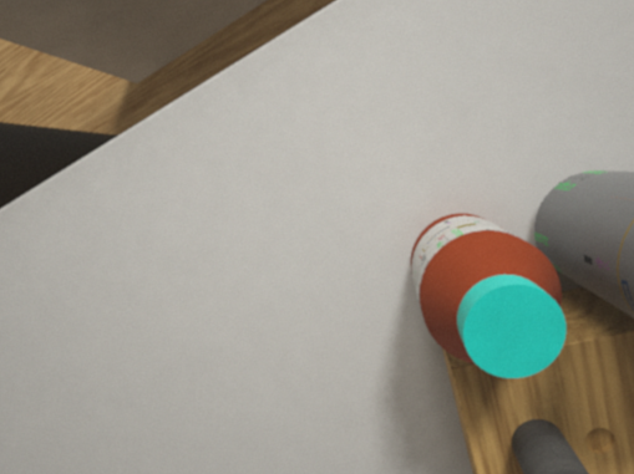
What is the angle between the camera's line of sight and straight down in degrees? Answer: 11°.
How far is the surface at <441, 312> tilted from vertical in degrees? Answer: 29°.
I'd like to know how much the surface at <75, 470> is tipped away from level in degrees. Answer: 0°.
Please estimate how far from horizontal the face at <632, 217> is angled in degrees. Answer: 90°.
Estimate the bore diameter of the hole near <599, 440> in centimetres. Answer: 1 cm.
